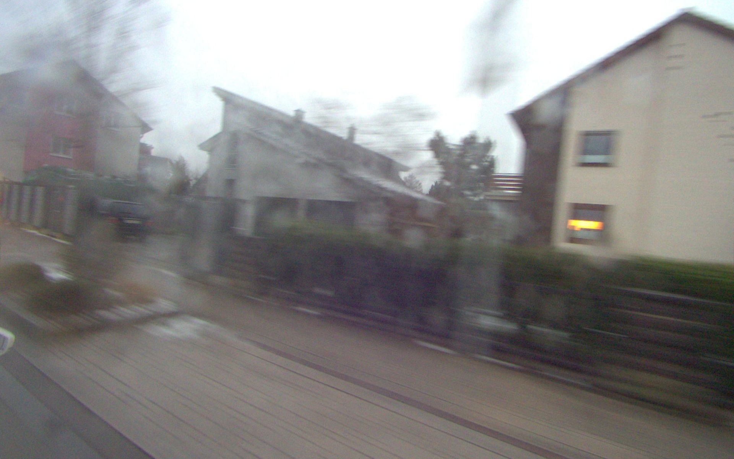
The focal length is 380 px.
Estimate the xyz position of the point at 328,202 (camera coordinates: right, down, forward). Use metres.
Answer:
(-1.53, -1.34, 14.20)

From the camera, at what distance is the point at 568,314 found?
184 inches

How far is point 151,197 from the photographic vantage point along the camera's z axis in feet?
67.0

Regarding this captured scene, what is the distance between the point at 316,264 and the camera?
6.59m

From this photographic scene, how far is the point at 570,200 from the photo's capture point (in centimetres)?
1494

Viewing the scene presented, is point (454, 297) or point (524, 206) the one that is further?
point (524, 206)

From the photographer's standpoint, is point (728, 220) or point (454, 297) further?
point (728, 220)

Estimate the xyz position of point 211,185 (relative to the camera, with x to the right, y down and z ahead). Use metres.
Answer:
(-11.92, -3.99, 28.66)

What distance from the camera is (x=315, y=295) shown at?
268 inches

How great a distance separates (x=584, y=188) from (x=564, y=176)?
2.73ft

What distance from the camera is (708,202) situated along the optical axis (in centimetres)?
1280

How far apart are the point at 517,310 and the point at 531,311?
0.56ft

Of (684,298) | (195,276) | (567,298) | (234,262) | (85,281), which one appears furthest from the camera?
(195,276)

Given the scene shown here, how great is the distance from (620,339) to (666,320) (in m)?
0.66

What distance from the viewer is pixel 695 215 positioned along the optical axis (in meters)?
12.9

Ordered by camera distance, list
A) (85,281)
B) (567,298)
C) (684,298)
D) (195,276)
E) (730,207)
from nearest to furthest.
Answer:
1. (684,298)
2. (567,298)
3. (85,281)
4. (195,276)
5. (730,207)

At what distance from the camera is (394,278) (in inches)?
231

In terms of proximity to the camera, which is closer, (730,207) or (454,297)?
(454,297)

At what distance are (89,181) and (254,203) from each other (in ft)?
37.9

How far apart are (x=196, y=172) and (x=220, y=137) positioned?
1095cm

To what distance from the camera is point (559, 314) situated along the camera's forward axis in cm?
471

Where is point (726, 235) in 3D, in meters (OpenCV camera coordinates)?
(11.91, -0.14, 12.56)

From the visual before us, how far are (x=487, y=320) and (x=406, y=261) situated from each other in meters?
1.41
